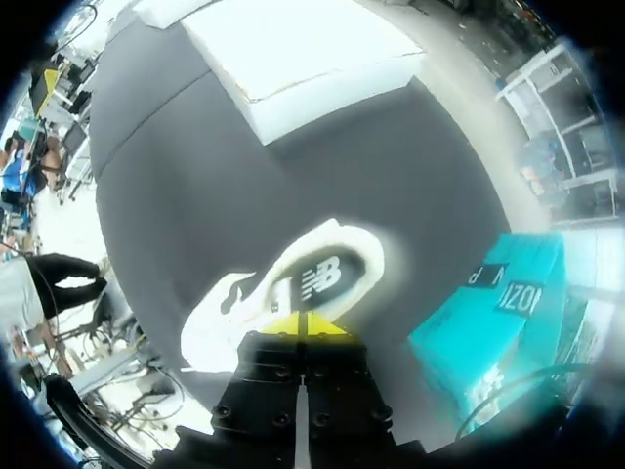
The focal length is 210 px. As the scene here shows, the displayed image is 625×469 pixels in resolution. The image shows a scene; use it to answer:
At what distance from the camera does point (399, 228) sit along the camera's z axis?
27.0cm

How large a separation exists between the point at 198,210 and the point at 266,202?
10.1 cm

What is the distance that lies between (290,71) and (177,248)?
11.01 inches

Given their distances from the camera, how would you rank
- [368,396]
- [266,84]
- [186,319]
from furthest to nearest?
1. [186,319]
2. [266,84]
3. [368,396]

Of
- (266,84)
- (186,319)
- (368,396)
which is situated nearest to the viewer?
(368,396)

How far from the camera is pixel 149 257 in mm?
263

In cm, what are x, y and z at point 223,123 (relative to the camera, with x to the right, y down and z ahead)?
(-13.1, -17.6, 27.1)

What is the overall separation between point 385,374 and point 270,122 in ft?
1.338

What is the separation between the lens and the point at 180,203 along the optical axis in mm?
266

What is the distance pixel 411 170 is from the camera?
0.272 metres

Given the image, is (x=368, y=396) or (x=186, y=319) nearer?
(x=368, y=396)

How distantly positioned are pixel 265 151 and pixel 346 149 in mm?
115

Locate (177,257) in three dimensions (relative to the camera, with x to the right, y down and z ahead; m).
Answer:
(-0.192, 0.033, 0.264)

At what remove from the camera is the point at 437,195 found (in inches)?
10.72

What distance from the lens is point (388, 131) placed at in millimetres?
273

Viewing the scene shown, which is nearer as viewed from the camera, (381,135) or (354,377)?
(354,377)

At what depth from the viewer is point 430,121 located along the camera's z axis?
275 millimetres

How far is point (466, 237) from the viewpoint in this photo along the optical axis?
0.891 ft

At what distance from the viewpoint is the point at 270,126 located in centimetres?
23.2

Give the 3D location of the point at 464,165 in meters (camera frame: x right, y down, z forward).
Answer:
(0.284, -0.126, 0.274)

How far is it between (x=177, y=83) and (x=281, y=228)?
382mm

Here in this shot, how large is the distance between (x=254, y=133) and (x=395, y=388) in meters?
0.480

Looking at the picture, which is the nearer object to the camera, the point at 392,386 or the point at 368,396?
the point at 368,396
